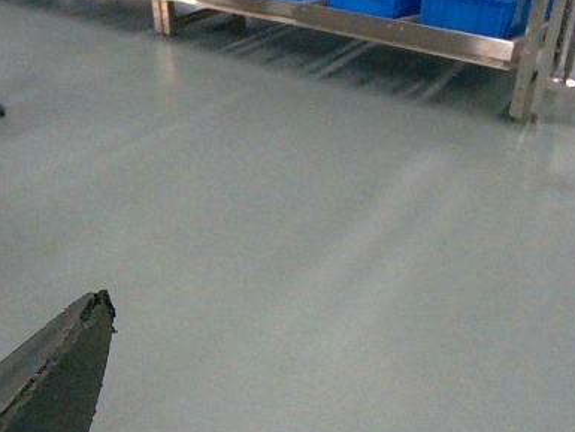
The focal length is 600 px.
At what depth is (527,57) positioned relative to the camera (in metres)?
2.234

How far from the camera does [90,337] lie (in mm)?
90

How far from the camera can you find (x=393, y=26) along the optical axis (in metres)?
2.342

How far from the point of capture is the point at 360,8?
2456mm

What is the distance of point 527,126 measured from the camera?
93.42 inches

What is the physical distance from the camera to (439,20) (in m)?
2.260

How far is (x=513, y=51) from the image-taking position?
7.035 ft
